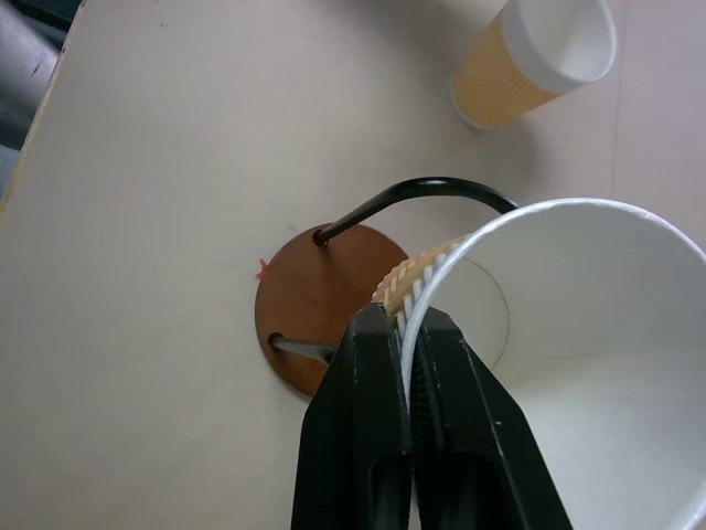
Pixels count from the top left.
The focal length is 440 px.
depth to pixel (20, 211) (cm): 21
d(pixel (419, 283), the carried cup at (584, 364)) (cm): 7
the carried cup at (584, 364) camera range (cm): 12
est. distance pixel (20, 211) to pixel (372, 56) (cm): 23
